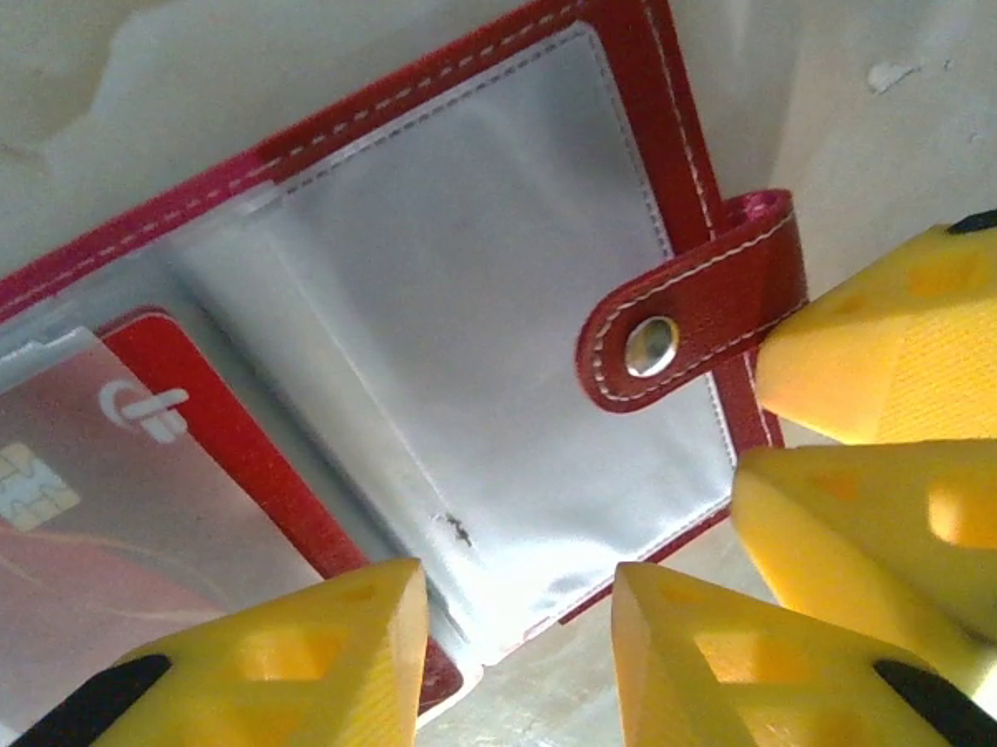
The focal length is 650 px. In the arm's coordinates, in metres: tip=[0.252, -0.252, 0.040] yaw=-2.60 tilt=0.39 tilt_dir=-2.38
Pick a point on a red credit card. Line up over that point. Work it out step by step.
Red credit card: at (151, 345)
Going straight down, the gripper lands at: (467, 502)
Error right in the image ≈ -0.044 m
Error up in the image ≈ 0.035 m
Image right, in the arm's axes = (cos(yaw), sin(yaw)) = (cos(-2.60), sin(-2.60)) = (-0.857, -0.516)
Image up, in the arm's axes = (-sin(yaw), cos(yaw)) = (0.516, -0.857)
Move = error right * image right + error up * image up = -0.044 * (-0.857, -0.516) + 0.035 * (0.516, -0.857) = (0.056, -0.007) m
New position = tip + move = (0.252, -0.252) + (0.056, -0.007) = (0.308, -0.259) m
Length of the move = sqrt(0.056^2 + (-0.007)^2) = 0.056 m
Lined up before the move (within 0.02 m)? 0.056 >= 0.02, so no
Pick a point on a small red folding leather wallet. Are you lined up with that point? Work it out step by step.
Small red folding leather wallet: at (479, 274)
Going straight down, the gripper lands at: (467, 502)
Error right in the image ≈ 0.002 m
Error up in the image ≈ 0.041 m
Image right, in the arm's axes = (cos(yaw), sin(yaw)) = (cos(-2.60), sin(-2.60)) = (-0.857, -0.516)
Image up, in the arm's axes = (-sin(yaw), cos(yaw)) = (0.516, -0.857)
Move = error right * image right + error up * image up = 0.002 * (-0.857, -0.516) + 0.041 * (0.516, -0.857) = (0.019, -0.036) m
New position = tip + move = (0.252, -0.252) + (0.019, -0.036) = (0.271, -0.288) m
Length of the move = sqrt(0.019^2 + (-0.036)^2) = 0.041 m
Lined up (within 0.02 m)? 0.041 >= 0.02, so no
